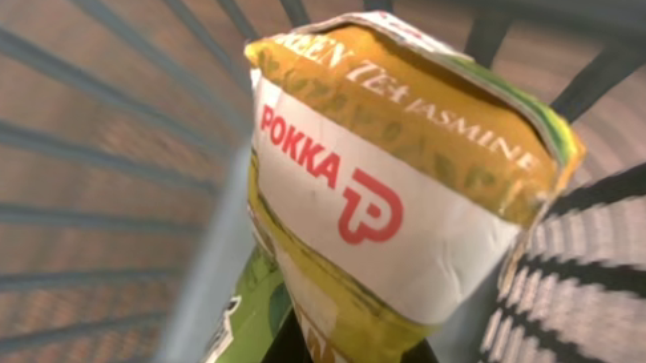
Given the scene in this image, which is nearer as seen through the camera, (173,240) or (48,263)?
(48,263)

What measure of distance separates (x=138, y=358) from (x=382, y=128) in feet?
1.101

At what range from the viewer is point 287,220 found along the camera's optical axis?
0.075 meters

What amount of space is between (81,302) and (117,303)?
0.030 meters

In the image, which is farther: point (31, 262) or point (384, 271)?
point (31, 262)

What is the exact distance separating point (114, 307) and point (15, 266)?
0.084m

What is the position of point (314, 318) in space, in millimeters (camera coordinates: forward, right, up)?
(70, -1, -22)

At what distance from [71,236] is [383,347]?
0.233 m

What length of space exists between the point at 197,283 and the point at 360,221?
32.2 centimetres

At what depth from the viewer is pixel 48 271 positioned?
23.9 centimetres

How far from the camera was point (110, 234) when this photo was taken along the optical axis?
0.881 ft

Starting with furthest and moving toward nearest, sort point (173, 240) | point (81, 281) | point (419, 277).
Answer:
point (173, 240) > point (81, 281) > point (419, 277)

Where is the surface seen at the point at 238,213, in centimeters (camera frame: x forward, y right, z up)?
(36.3, -7.0, -2.6)

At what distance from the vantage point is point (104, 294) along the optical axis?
0.919 feet

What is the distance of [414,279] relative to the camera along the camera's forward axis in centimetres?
6.4

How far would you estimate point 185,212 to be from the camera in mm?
323

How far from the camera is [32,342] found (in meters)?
0.244

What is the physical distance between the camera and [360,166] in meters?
0.069

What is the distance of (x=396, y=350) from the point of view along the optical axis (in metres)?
0.064

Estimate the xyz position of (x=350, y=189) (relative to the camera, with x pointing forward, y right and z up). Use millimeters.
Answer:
(70, 4, -1)

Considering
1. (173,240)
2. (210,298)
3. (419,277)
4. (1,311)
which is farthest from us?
(210,298)

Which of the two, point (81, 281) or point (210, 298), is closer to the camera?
point (81, 281)
